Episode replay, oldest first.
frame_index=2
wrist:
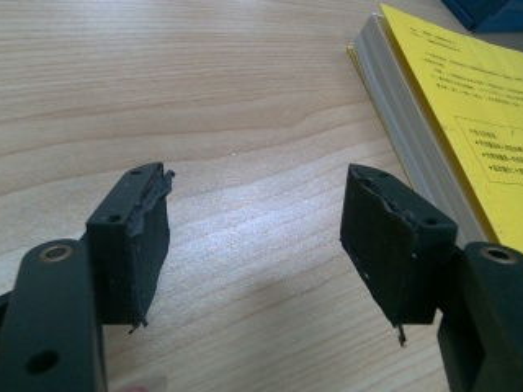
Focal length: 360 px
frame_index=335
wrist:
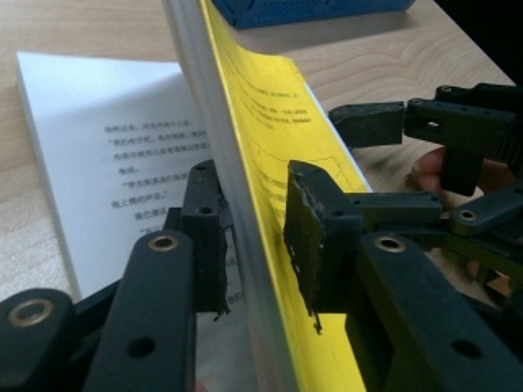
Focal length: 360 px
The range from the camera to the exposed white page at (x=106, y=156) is fourteen centimetres.
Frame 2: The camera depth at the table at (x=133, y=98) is fourteen centimetres.
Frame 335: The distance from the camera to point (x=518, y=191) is fourteen centimetres.
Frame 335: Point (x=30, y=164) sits thirteen centimetres from the camera.
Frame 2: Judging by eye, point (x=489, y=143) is seventeen centimetres from the camera.
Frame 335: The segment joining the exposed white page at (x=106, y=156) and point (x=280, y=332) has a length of ten centimetres.
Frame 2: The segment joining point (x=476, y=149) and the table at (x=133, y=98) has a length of fifteen centimetres.
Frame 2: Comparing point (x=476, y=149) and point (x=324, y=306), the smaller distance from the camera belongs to point (x=324, y=306).
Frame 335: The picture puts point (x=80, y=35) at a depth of seventeen centimetres.
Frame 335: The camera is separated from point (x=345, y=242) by eight centimetres.
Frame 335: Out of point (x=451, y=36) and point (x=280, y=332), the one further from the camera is point (x=451, y=36).
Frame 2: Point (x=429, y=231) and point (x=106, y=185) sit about ten centimetres from each other.
